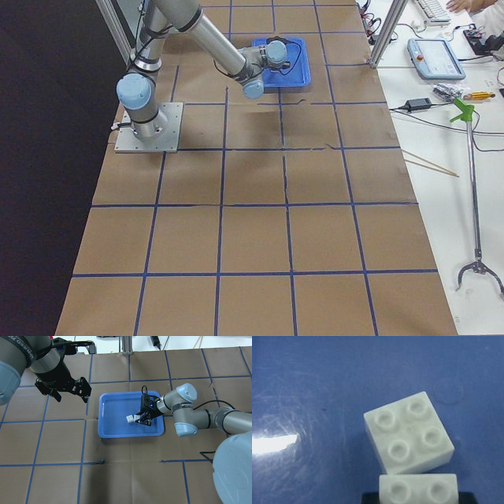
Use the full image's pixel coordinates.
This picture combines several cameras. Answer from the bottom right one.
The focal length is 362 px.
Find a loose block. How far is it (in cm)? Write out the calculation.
Pixel: (408, 432)
Opposite edges: (376, 450), (441, 423)
Span in the image = √((441 - 376)² + (450 - 423)²) = 70 px
Real span ≈ 3.2 cm
Depth = focal length × real span / span in the image = 362 × 3.2 / 70 = 16.5 cm
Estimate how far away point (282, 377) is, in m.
0.203
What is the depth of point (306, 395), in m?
0.197
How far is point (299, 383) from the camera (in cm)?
20.0
